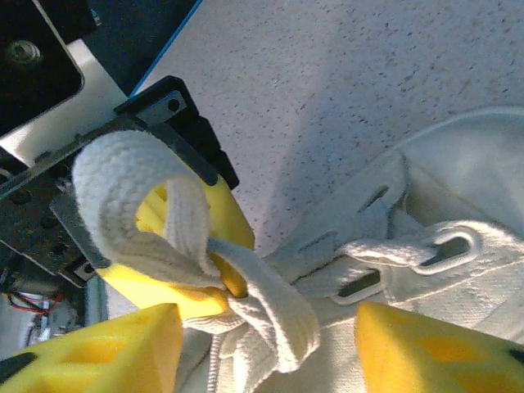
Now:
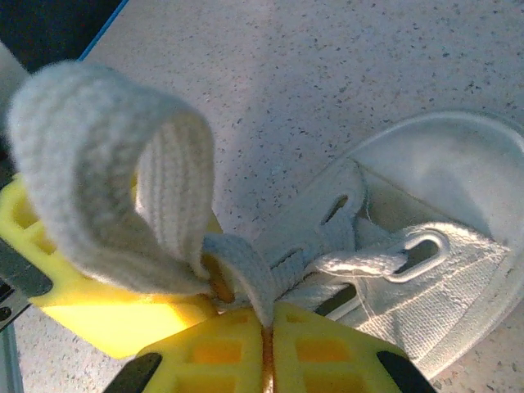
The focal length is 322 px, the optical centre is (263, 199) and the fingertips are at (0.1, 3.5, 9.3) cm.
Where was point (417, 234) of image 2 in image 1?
[450, 230]
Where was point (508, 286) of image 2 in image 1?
out of view
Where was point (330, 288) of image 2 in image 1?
[356, 272]
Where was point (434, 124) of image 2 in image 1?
[489, 120]
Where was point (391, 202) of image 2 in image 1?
[432, 196]
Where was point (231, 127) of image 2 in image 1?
[294, 112]
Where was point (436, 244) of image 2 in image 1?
[468, 242]
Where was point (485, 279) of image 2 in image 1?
[517, 283]
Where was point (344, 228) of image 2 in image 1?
[378, 218]
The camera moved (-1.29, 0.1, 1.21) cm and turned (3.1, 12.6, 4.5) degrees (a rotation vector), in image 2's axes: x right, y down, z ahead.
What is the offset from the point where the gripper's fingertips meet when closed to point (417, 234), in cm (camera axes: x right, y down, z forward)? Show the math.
Match in image 1: (450, 230)
Lens distortion: small
With the camera's turn undone = (450, 230) rotated by (-3.1, -12.6, -4.5) degrees = (368, 233)
Disparity in x = 368 - 417 = -49 px
Pixels from centre = 368 - 263 = 105 px
Depth = (focal length × move right - pixels from centre × move ahead) / disparity = (322 × (-1.29) - 105 × 1.21) / (-49) = (-415.38 - 127.05) / (-49) = -542.43 / (-49) = 11.1 cm
Right of the camera = (x - centre x) × depth / focal length = (417 - 263) × 11.1 / 322 = 5.3 cm
Down from the camera = (y - centre y) × depth / focal length = (234 - 199) × 11.1 / 322 = 1.2 cm
Offset = (right, down, depth) - fingertips = (5.3, 1.2, 11.1) - (0.1, 3.5, 9.3) = (5.2, -2.3, 1.8) cm
Is that point where the fingertips would close? no
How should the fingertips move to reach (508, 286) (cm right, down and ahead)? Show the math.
Match in image 1: out of view, so can't triangulate
Depth ≈ 10.4 cm
Right of the camera = (x - centre x) × depth / focal length = (508 - 263) × 10.4 / 322 = 7.9 cm
Down from the camera = (y - centre y) × depth / focal length = (286 - 199) × 10.4 / 322 = 2.8 cm
Offset = (right, down, depth) - fingertips = (7.9, 2.8, 10.4) - (0.1, 3.5, 9.3) = (7.8, -0.7, 1.1) cm
Is that point where the fingertips would close? no
